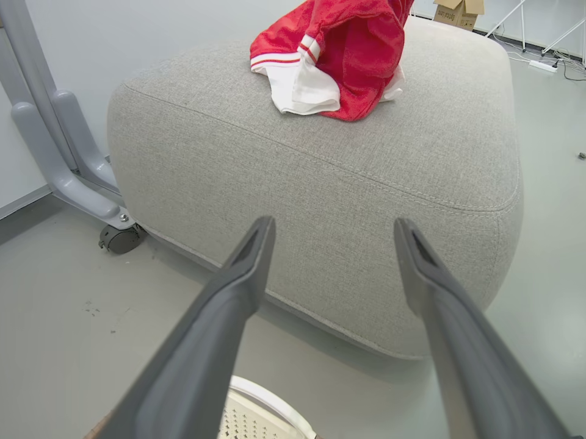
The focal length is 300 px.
Depth reading at the grey seat at [332, 170] in metres? Reply in plain English.
Somewhere near 0.292 meters.

